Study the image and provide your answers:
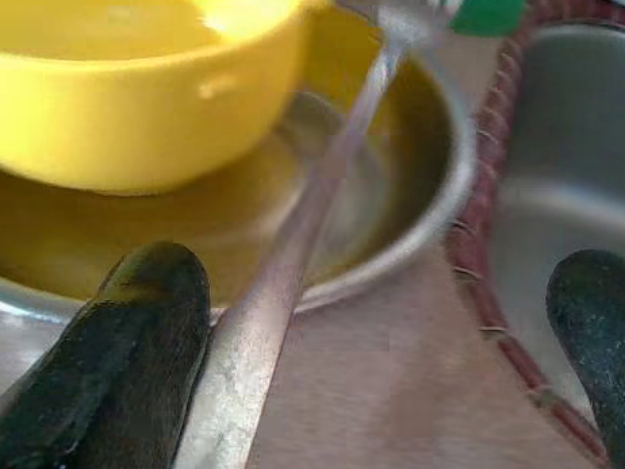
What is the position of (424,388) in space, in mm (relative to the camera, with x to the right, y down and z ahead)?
(28, 39, 135)

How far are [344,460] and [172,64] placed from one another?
0.093 meters

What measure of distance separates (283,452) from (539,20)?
0.307m

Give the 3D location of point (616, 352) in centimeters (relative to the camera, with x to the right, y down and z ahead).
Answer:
(4.5, 1.7, 7.7)

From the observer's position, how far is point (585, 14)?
339mm

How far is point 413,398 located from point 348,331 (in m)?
0.024

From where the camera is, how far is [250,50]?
0.411 feet

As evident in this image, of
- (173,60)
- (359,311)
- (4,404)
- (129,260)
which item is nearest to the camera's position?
(4,404)

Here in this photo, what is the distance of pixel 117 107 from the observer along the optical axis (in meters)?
0.117

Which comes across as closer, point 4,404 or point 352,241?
point 4,404

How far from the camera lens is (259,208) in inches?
6.96

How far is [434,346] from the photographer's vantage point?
14.4cm

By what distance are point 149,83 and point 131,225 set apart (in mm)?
61

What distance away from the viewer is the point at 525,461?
12.4cm

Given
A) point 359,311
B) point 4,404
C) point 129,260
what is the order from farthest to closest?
point 359,311, point 129,260, point 4,404

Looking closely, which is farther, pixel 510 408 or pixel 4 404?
pixel 510 408

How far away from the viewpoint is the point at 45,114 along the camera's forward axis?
0.117m

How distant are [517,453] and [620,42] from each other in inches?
12.51

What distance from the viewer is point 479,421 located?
130 mm

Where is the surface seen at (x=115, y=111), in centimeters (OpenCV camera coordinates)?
(-4.1, -2.6, 11.7)

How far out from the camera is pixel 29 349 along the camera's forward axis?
135 millimetres

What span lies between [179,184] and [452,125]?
8.8cm
